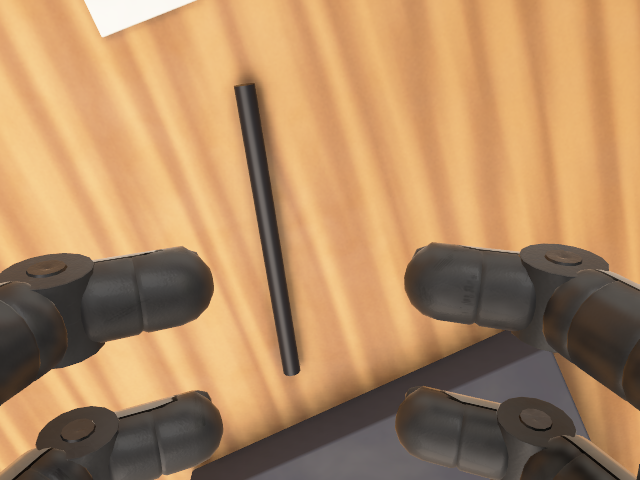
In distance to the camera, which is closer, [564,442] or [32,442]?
[564,442]

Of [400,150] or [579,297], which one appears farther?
[400,150]

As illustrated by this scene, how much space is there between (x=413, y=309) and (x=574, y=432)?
24.8 centimetres

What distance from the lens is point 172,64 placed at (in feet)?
0.971

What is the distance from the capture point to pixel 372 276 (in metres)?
0.349

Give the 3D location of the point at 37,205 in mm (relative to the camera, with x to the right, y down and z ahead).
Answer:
(-170, -21, 324)

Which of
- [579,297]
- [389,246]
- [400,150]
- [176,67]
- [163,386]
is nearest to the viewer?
[579,297]

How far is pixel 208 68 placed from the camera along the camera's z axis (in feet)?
0.976

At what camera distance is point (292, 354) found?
14.02 inches

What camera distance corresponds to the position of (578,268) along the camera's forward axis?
99 mm

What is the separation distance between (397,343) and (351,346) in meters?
0.032

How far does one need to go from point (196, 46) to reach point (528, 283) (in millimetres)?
248

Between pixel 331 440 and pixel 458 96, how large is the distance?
23.2cm

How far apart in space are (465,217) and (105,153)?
220 millimetres

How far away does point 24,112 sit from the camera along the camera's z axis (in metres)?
0.303

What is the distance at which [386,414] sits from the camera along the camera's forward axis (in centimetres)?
35.2

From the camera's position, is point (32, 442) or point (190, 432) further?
point (32, 442)

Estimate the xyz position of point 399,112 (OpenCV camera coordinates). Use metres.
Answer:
(0.046, -0.073, 0.310)

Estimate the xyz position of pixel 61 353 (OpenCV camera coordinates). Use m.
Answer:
(-0.045, 0.020, 0.093)

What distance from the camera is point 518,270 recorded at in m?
0.102

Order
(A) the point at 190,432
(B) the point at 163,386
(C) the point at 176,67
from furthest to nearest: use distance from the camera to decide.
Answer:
1. (B) the point at 163,386
2. (C) the point at 176,67
3. (A) the point at 190,432

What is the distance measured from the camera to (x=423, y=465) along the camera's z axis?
36.5 centimetres

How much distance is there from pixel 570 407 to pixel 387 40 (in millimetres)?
258
